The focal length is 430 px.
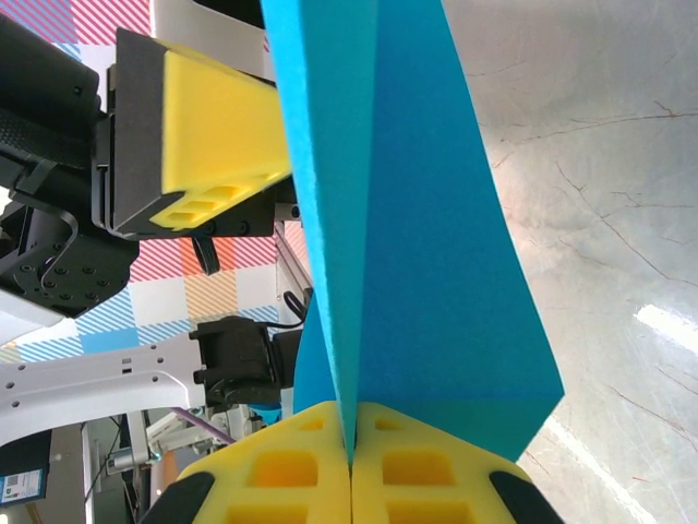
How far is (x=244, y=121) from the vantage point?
0.352ft

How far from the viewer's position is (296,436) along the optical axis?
74mm

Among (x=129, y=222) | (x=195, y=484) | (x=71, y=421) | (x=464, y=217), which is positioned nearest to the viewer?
(x=195, y=484)

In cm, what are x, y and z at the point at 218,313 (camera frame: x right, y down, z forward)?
(-22.4, 9.0, 76.7)

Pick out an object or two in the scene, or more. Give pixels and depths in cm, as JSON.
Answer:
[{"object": "sheet", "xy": [404, 229], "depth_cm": 9.5}]

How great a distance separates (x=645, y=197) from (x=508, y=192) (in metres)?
0.066

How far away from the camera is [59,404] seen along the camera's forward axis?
0.379 m

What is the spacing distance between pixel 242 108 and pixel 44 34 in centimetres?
58.0

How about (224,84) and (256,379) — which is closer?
(224,84)

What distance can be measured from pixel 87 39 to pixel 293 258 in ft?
1.261

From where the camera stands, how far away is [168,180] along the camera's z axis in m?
0.109

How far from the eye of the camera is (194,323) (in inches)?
29.74

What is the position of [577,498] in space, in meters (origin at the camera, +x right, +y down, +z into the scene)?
(0.102, 0.103, 0.186)

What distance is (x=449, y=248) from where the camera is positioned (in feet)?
0.317

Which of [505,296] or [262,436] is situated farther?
[505,296]

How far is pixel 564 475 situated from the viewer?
0.191 m

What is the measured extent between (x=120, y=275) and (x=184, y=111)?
0.184m

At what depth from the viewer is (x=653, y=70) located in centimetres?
13.5
